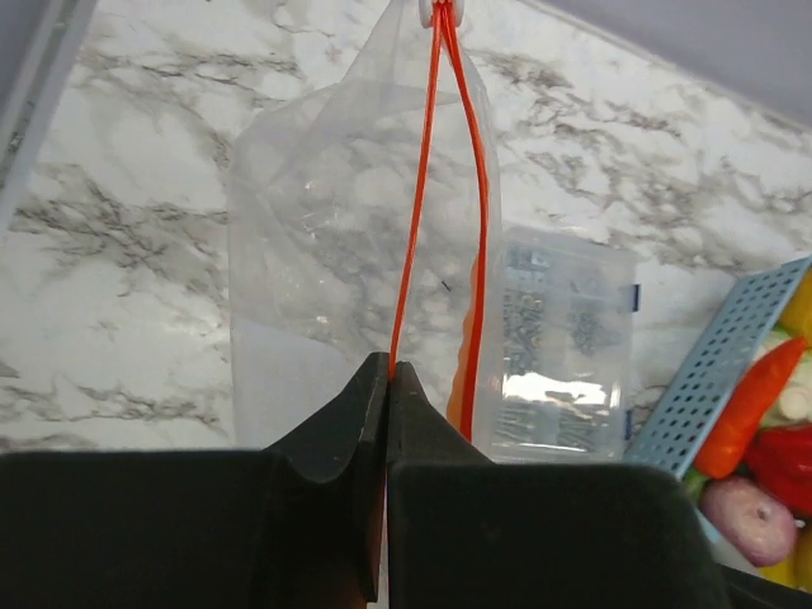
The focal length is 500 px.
Let me know the depth of the bag at <325, 165>.
1. 17.4 inches
2. 49.4 inches
3. 29.3 inches
Answer: 1
what length is the carrot at <720, 456>
1. 3.3 inches
2. 5.2 inches
Answer: 2
